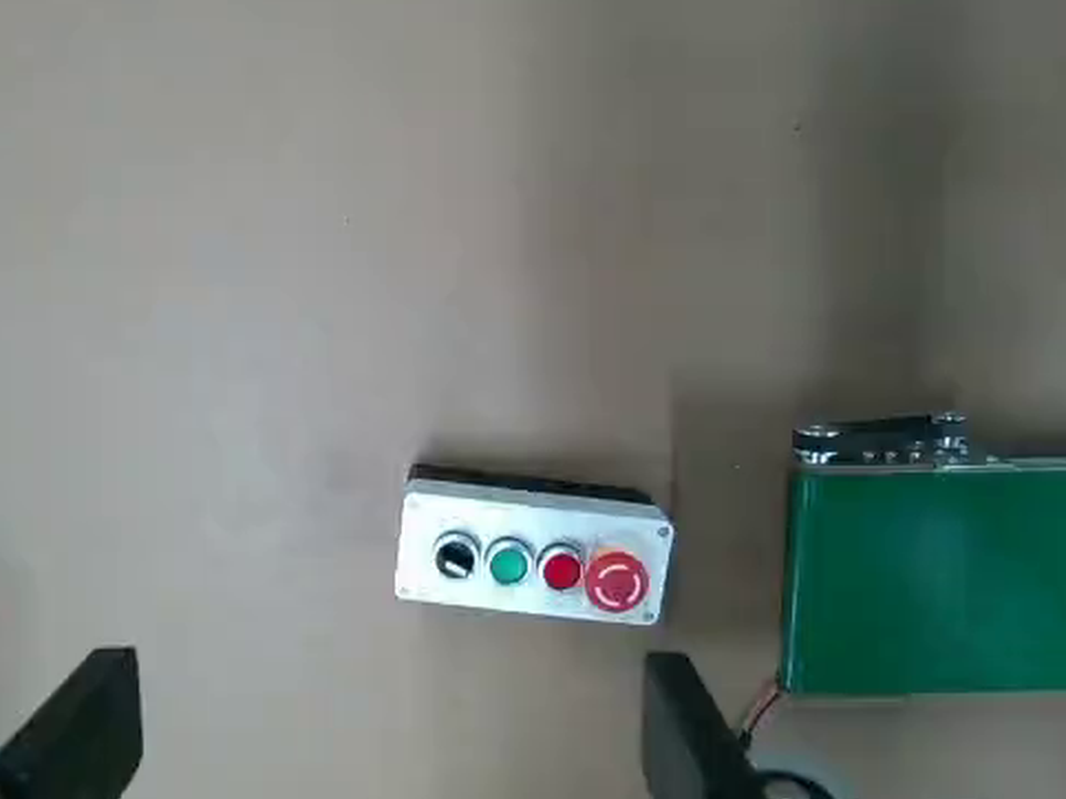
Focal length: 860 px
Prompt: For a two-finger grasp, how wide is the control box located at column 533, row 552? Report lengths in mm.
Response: 90 mm

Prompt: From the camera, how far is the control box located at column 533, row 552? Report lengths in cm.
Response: 54 cm

